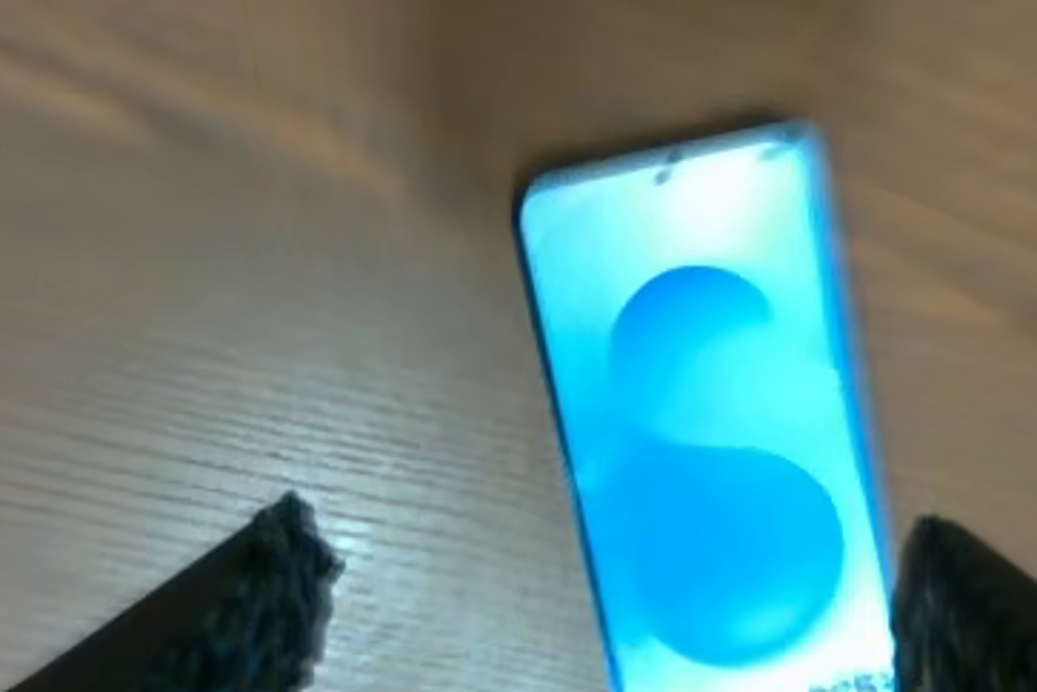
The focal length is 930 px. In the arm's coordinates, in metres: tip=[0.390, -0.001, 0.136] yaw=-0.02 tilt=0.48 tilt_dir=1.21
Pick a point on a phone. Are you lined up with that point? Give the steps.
Phone: pixel (681, 258)
Spot straight below the gripper: (509, 376)
Gap right in the picture ≈ 0.040 m
Gap up in the picture ≈ 0.031 m
Picture right, in the arm's axes = (cos(yaw), sin(yaw)) = (cos(-0.02), sin(-0.02)) = (1.000, -0.020)
Picture up, in the arm's axes = (-sin(yaw), cos(yaw)) = (0.020, 1.000)
Move = gap right · picture right + gap up · picture up = 0.040 · (1.000, -0.020) + 0.031 · (0.020, 1.000) = (0.041, 0.030) m
New position = tip + move = (0.390, -0.001) + (0.041, 0.030) = (0.431, 0.029) m
Length of the move = √(0.041² + 0.030²) = 0.051 m
Lined up (within 0.02 m)? 0.051 ≥ 0.02, so no
